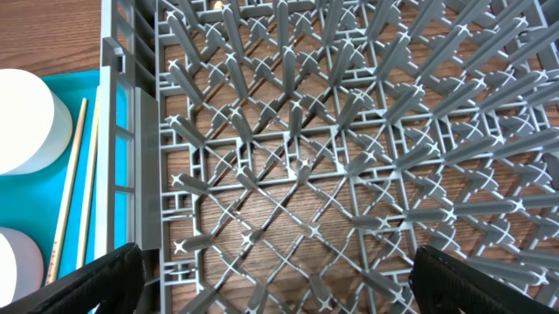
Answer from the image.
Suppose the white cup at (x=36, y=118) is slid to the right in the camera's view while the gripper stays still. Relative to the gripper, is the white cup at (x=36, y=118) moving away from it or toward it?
toward it
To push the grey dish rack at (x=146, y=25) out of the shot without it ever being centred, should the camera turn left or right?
right
